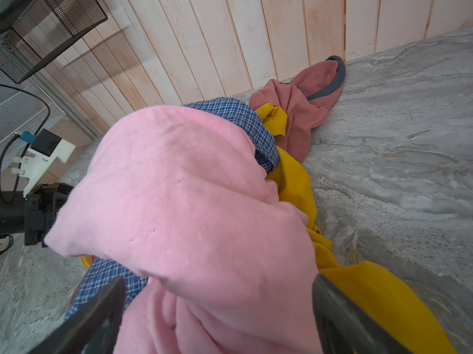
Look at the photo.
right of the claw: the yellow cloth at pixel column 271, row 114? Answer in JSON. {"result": true}
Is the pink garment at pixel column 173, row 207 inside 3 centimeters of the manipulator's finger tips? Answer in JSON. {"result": false}
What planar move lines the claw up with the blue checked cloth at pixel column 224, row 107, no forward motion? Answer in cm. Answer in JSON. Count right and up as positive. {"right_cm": 1.0, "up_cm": 5.1}
